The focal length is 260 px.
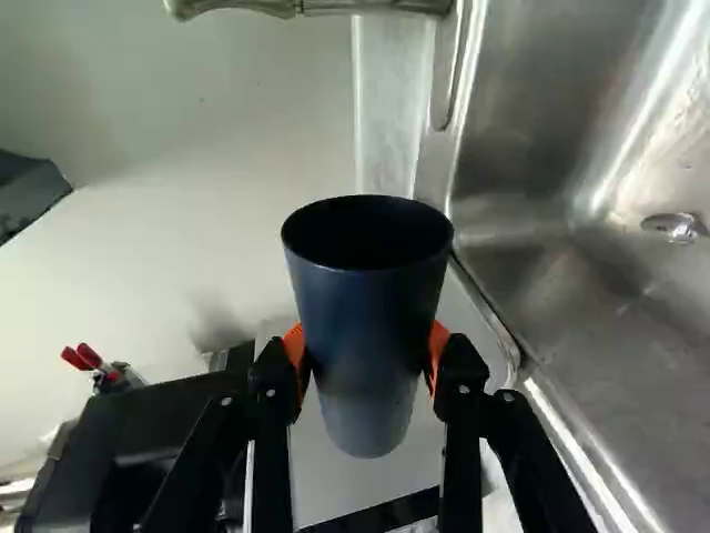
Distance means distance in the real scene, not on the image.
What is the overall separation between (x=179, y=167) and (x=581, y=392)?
56.2cm

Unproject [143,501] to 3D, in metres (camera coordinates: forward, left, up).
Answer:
(0.435, 0.376, -0.384)

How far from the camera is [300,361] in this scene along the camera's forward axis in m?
0.144

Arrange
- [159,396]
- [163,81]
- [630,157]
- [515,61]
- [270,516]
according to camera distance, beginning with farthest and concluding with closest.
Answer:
[159,396]
[163,81]
[630,157]
[515,61]
[270,516]

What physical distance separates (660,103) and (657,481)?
347 mm

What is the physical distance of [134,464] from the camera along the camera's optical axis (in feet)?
1.322

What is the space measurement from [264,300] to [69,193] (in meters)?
0.356

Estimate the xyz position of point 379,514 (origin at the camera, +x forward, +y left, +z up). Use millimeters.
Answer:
(334, -20, -305)

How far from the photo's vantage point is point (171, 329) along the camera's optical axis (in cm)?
60.3

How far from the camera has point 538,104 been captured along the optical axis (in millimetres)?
288

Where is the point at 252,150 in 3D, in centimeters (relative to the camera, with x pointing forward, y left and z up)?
(40.6, 17.2, 19.2)

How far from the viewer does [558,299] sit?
284mm

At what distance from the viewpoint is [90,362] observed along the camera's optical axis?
46.4 cm

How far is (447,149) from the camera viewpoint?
334 mm

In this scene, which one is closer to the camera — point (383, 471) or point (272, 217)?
point (383, 471)

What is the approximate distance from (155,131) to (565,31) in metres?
0.498

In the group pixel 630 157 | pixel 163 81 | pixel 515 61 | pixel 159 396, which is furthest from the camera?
pixel 159 396

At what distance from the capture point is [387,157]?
431 millimetres

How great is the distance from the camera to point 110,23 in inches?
11.22

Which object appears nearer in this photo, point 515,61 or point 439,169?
point 515,61

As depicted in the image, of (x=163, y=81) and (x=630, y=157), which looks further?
(x=163, y=81)

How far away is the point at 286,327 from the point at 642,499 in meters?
0.506

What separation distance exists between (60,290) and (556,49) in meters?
0.835
